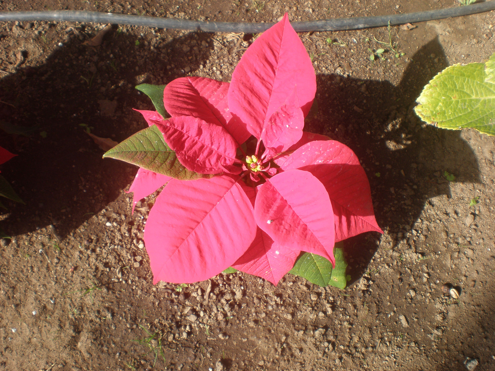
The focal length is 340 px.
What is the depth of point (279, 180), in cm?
32.0
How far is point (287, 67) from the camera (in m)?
0.327
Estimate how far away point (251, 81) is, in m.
0.328
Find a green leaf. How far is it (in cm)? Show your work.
Pixel: (152, 155)
Edges: (121, 142), (209, 177)
Size in pixels = √((209 - 121)² + (177 - 142)²) = 95 px
Real size ≈ 8.6 cm
Distance = focal length · real size / size in pixels = 340 · 8.6 / 95 = 30.8 cm
